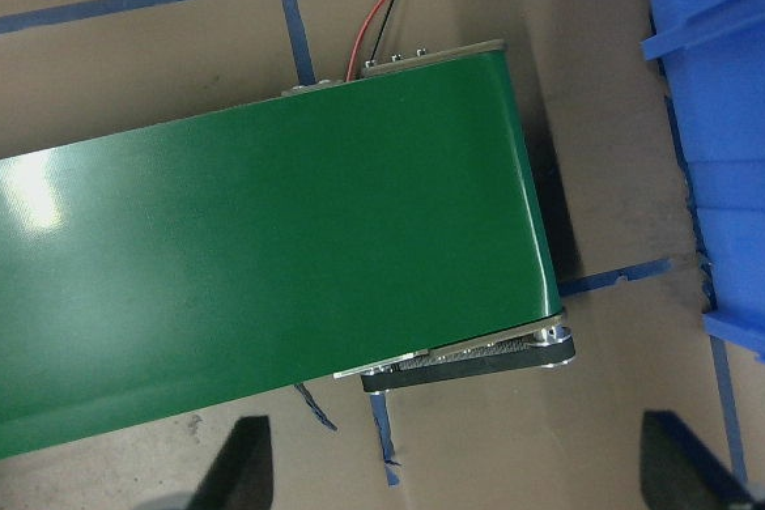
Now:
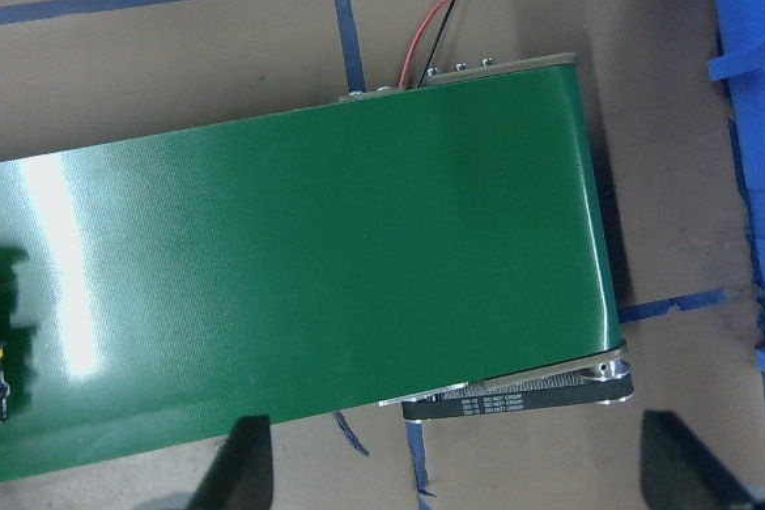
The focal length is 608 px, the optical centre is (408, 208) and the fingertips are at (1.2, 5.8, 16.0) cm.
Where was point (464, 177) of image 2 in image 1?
[407, 160]
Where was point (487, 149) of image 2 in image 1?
[425, 134]
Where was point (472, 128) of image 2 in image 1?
[410, 115]
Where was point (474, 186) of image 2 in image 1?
[416, 169]
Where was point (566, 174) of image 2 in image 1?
[502, 155]
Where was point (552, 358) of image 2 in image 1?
[497, 326]
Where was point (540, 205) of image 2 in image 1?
[478, 185]
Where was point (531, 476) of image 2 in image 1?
[493, 442]
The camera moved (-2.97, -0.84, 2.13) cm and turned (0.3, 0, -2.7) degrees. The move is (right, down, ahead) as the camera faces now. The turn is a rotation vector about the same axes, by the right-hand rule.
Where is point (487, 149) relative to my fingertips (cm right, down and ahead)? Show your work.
In image 1: (425, 134)
Lens distortion: small
Without the rotation = (425, 134) rotated by (-0.3, 0, 2.7) degrees = (428, 138)
Parallax in x = 428 - 487 = -59 px
Pixels from centre = 428 - 408 = 20 px
Depth = (focal length × move right - pixels from centre × move ahead) / parallax = (608 × (-2.97) - 20 × 2.13) / (-59) = (-1805.76 - 42.6) / (-59) = -1848.36 / (-59) = 31.3 cm
Right of the camera = (x - centre x) × depth / focal length = (487 - 408) × 31.3 / 608 = 4.1 cm
Down from the camera = (y - centre y) × depth / focal length = (149 - 208) × 31.3 / 608 = -3.0 cm
From the fingertips = (right, down, depth) - fingertips = (4.1, -3.0, 31.3) - (1.2, 5.8, 16.0) = (2.9, -8.8, 15.3) cm
Between the fingers? no
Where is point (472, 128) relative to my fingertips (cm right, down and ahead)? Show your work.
In image 1: (410, 115)
Lens distortion: small
Without the rotation = (410, 115) rotated by (-0.3, 0, 2.7) degrees = (414, 118)
Parallax in x = 414 - 472 = -58 px
Pixels from centre = 414 - 408 = 6 px
Depth = (focal length × move right - pixels from centre × move ahead) / parallax = (608 × (-2.97) - 6 × 2.13) / (-58) = (-1805.76 - 12.78) / (-58) = -1818.54 / (-58) = 31.4 cm
Right of the camera = (x - centre x) × depth / focal length = (472 - 408) × 31.4 / 608 = 3.3 cm
Down from the camera = (y - centre y) × depth / focal length = (128 - 208) × 31.4 / 608 = -4.1 cm
From the fingertips = (right, down, depth) - fingertips = (3.3, -4.1, 31.4) - (1.2, 5.8, 16.0) = (2.1, -9.9, 15.4) cm
Between the fingers? no
